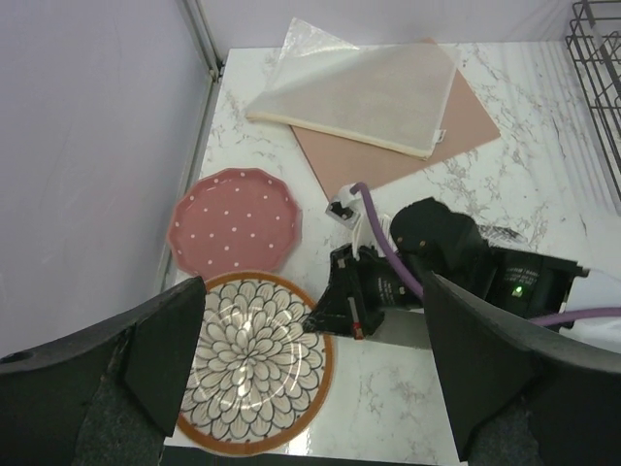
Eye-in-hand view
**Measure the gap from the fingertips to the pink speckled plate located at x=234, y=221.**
44.3 centimeters

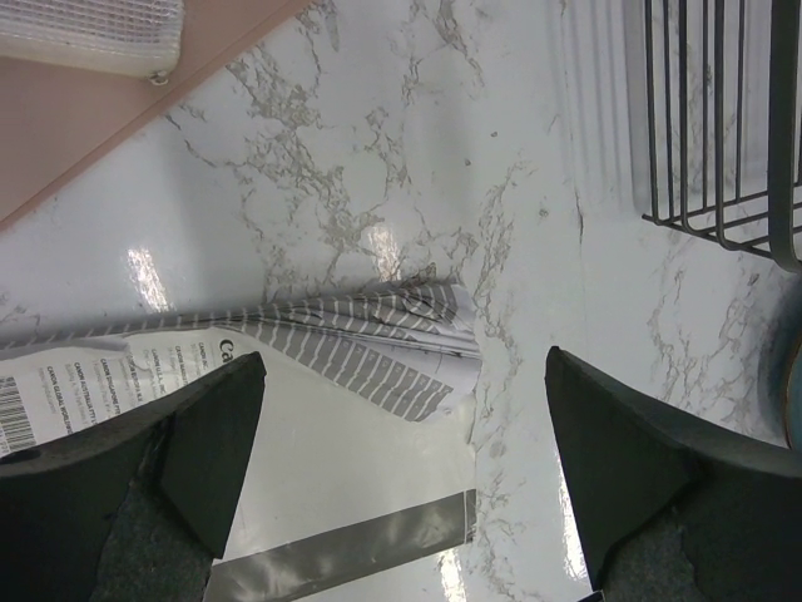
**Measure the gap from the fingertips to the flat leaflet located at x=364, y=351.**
10.6 centimeters

